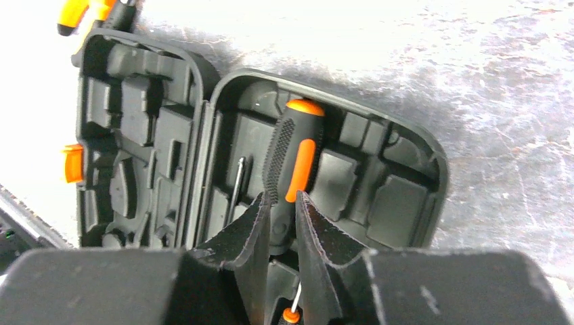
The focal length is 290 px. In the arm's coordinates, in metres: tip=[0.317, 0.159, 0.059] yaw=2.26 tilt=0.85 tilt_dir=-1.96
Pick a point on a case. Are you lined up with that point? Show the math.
Case: pixel (172, 121)
Going straight down, the gripper lands at: (303, 187)
Gap right in the picture ≈ -0.106 m
Gap up in the picture ≈ 0.037 m
Picture right, in the arm's axes = (cos(yaw), sin(yaw)) = (cos(2.26), sin(2.26)) = (-0.636, 0.772)
Picture up, in the arm's axes = (-sin(yaw), cos(yaw)) = (-0.772, -0.636)
Move = gap right × picture right + gap up × picture up = -0.106 × (-0.636, 0.772) + 0.037 × (-0.772, -0.636) = (0.039, -0.105) m
Goal = tip + move = (0.317, 0.159) + (0.039, -0.105) = (0.356, 0.054) m
Distance to move = √(0.039² + (-0.105)²) = 0.112 m
Lined up (within 0.02 m)? 0.112 ≥ 0.02, so no
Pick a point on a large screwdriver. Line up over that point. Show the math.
Large screwdriver: pixel (292, 159)
Going straight down, the gripper lands at: (303, 187)
Gap right in the picture ≈ -0.005 m
Gap up in the picture ≈ 0.016 m
Picture right, in the arm's axes = (cos(yaw), sin(yaw)) = (cos(2.26), sin(2.26)) = (-0.636, 0.772)
Picture up, in the arm's axes = (-sin(yaw), cos(yaw)) = (-0.772, -0.636)
Move = gap right × picture right + gap up × picture up = -0.005 × (-0.636, 0.772) + 0.016 × (-0.772, -0.636) = (-0.009, -0.014) m
Goal = tip + move = (0.317, 0.159) + (-0.009, -0.014) = (0.308, 0.145) m
Distance to move = √((-0.009)² + (-0.014)²) = 0.017 m
Lined up to begin with (within 0.02 m)? 0.017 < 0.02, so yes
